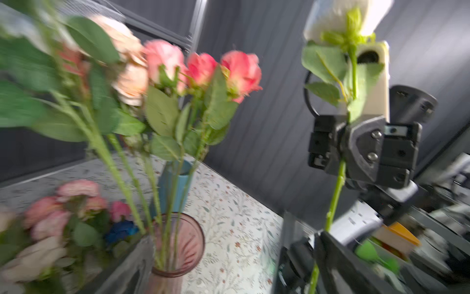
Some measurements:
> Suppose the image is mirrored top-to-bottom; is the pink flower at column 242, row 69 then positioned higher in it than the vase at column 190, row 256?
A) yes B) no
B) no
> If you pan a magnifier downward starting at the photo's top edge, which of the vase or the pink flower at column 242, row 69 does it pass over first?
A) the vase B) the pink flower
B) the pink flower
